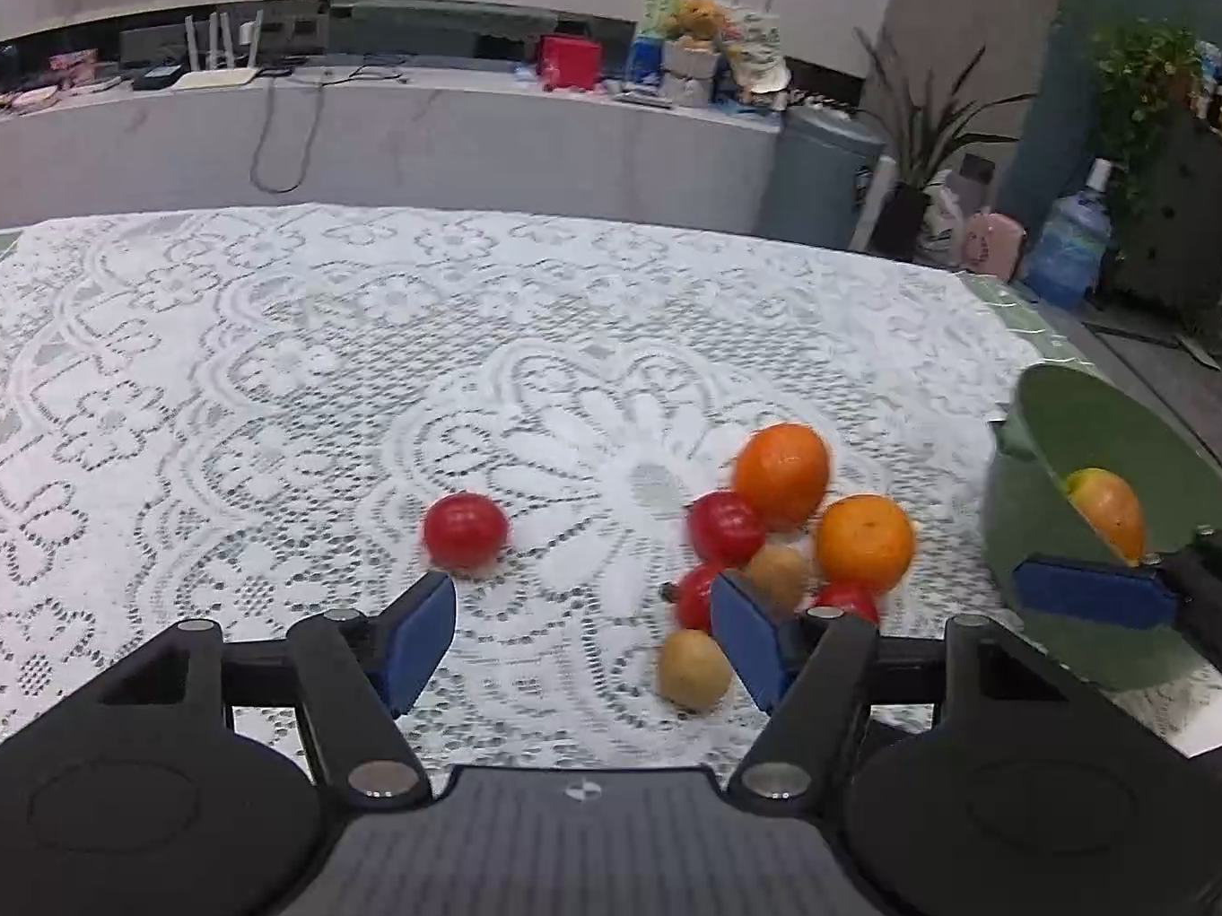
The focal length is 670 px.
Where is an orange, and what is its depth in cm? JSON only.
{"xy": [781, 471], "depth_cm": 27.2}
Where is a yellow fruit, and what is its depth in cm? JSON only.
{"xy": [695, 674], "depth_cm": 20.7}
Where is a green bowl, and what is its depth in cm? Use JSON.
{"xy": [1069, 423], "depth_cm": 32.2}
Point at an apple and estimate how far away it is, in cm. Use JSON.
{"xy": [1104, 500], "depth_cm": 26.5}
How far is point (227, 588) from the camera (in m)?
0.220
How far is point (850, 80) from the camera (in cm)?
172.8
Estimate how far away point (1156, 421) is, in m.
0.300
